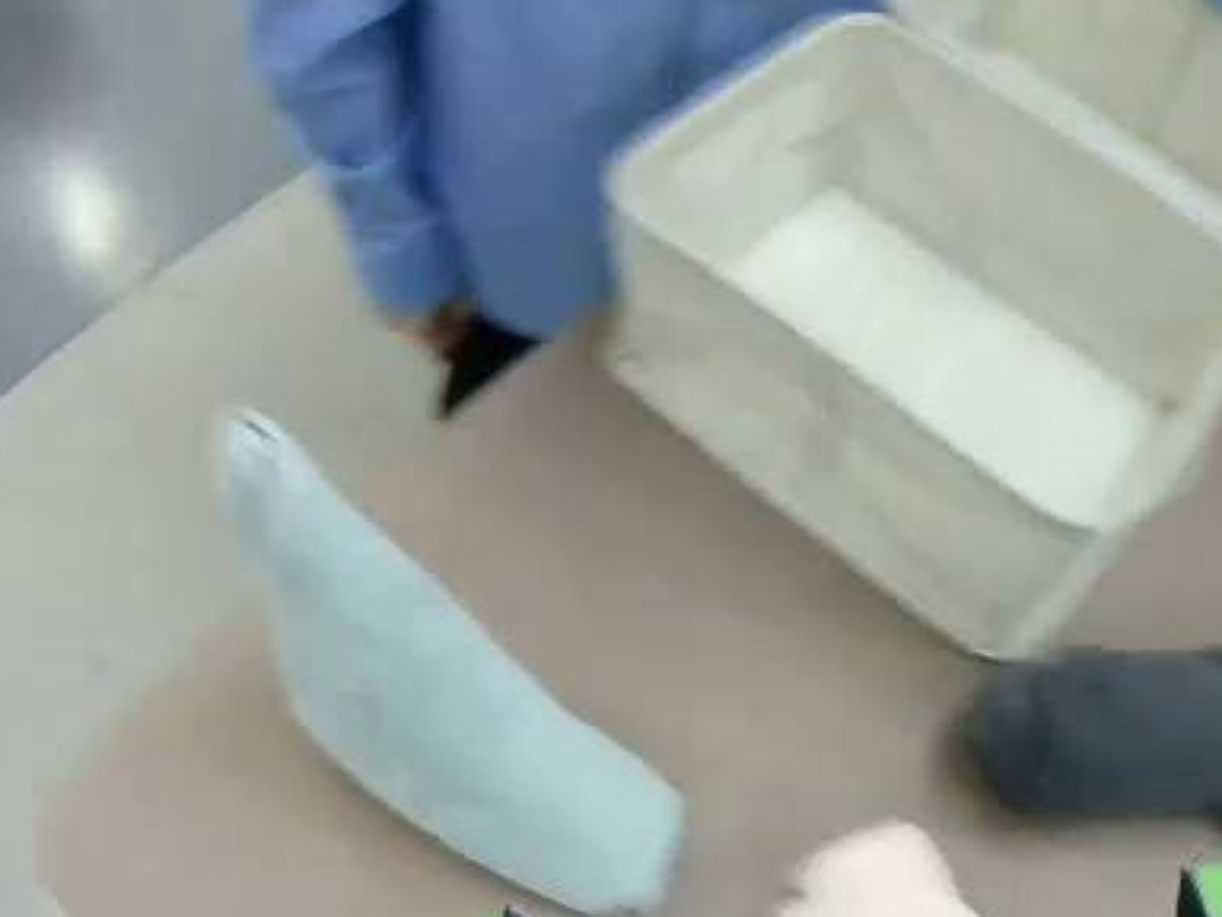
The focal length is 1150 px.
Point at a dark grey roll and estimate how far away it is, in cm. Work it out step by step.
Pixel: (1086, 730)
Edge pixels: (1164, 654), (1164, 813)
Size in the image = 813 - 654 = 159 px
Real size: about 7.5 cm
Depth = focal length * real size / size in the image = 1150 * 7.5 / 159 = 54.2 cm
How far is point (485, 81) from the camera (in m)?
0.60
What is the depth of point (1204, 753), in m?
0.50
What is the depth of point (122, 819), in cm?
49.7
